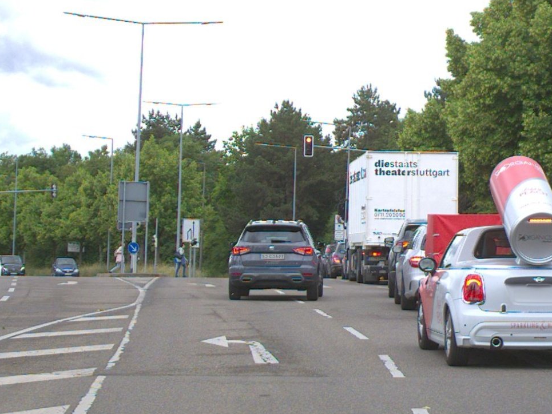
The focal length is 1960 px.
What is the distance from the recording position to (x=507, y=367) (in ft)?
64.0

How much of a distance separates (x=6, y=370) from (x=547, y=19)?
1943 inches

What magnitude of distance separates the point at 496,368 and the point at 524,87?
4412 centimetres

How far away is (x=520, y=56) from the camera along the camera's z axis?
63.0 meters

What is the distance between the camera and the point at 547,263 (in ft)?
62.7

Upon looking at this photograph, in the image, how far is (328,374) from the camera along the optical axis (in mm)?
18032

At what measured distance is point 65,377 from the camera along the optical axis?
17.5 m

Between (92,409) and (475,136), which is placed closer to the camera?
(92,409)

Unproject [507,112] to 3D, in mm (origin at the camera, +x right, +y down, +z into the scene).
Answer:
(7680, -3099, 64818)

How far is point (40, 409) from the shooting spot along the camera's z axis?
47.6ft

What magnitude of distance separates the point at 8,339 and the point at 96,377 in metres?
5.26

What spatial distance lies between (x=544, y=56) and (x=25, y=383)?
48.0m

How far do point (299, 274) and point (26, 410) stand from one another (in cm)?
2220

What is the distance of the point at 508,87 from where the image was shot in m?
62.8

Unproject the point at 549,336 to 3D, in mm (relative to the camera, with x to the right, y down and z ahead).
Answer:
(2659, 1249, 18978)

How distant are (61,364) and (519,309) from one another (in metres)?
4.47

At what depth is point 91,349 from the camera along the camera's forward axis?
68.1 feet

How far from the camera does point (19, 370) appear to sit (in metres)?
18.1

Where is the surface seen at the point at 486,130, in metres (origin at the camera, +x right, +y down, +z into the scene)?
(7.19, -2.59, 66.77)
